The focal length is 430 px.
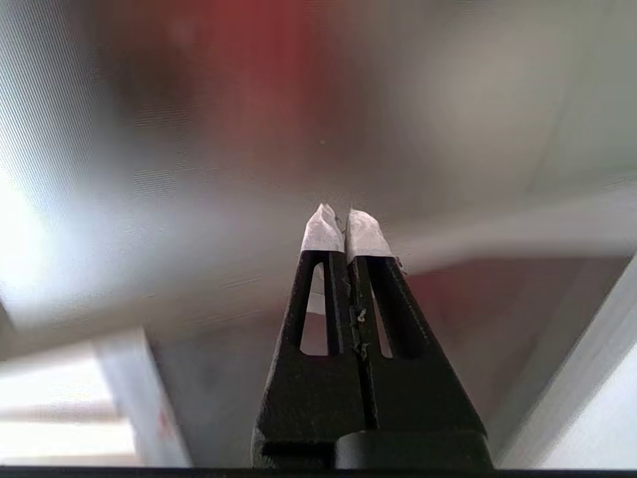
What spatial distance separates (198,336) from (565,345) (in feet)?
1.530

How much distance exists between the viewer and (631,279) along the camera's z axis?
48.3cm

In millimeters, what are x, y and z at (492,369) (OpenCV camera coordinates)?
(233, 176, 583)

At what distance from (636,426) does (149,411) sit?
0.658 metres

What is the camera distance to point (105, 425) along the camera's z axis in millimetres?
1018

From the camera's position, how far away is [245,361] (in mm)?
556

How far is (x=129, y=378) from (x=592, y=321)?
591 mm

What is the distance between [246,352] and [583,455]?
1.780 ft

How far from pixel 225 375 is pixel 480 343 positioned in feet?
1.094

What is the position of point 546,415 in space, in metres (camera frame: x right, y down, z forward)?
(0.348, 0.271, 0.662)

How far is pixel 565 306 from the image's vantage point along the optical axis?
51.2 cm

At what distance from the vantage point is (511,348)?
55.7 cm

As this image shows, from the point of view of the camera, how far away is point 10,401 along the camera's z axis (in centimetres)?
96.7

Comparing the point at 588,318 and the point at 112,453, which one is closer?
the point at 588,318

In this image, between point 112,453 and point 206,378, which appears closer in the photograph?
point 206,378

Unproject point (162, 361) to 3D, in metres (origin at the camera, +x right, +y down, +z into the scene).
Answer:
(-0.200, 0.158, 0.548)

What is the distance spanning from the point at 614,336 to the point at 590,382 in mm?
100

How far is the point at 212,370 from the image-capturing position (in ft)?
1.857

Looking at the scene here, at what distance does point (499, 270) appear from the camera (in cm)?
47.7

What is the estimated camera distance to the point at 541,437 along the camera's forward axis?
707 millimetres

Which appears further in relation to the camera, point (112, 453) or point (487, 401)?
point (112, 453)
